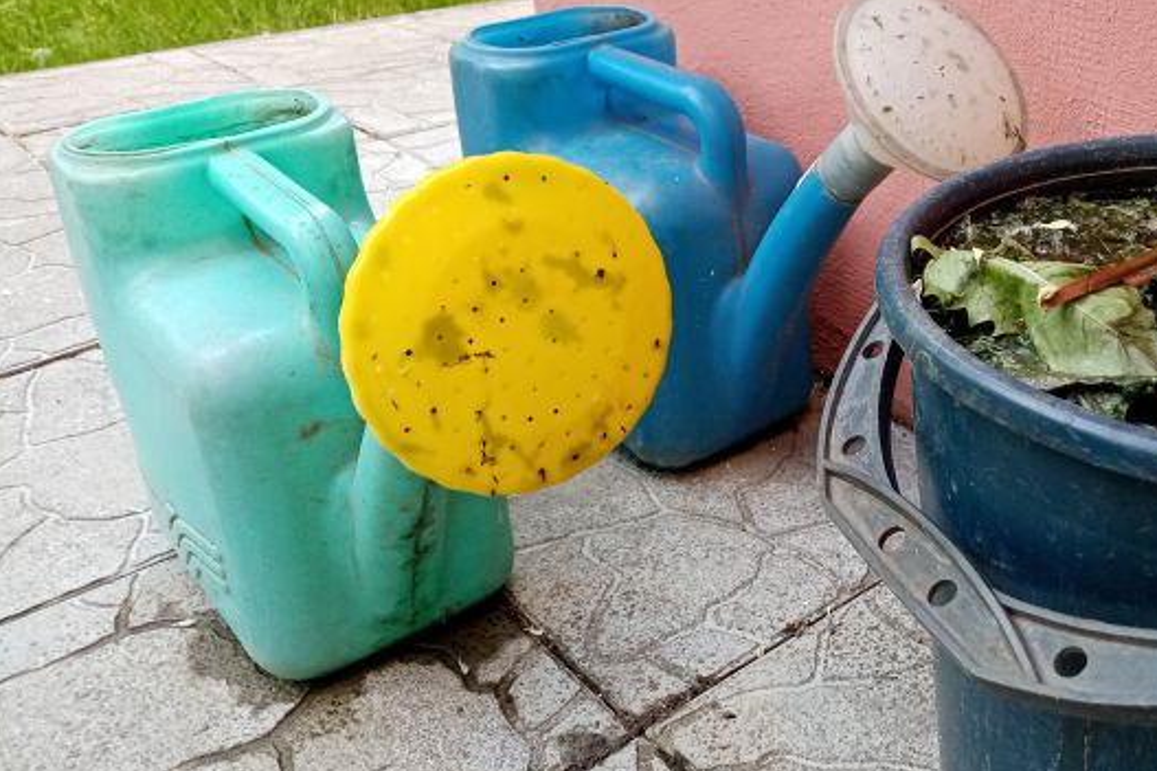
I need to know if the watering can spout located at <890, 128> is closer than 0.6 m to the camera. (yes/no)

no

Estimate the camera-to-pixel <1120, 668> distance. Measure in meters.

around 0.684 m

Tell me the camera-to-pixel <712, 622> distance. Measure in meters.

around 1.136 m

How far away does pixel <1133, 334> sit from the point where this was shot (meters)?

around 0.745 m

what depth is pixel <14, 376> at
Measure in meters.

around 1.435 m

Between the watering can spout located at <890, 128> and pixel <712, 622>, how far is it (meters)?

around 0.363 m

